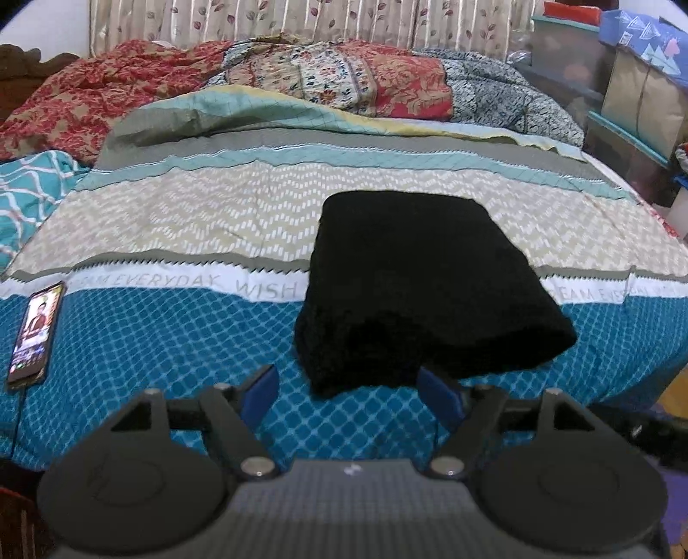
distance to the spot at pixel [568, 65] minus distance to the spot at pixel [410, 271]: 22.4 in.
3D dist the spot at pixel [413, 97] to the spot at pixel [453, 90]: 4.9 in.
dist the spot at pixel [618, 387] to the spot at pixel [410, 271]: 9.5 in.
the spot at pixel [153, 84]–the spot at pixel [568, 65] distance: 58.4 in.
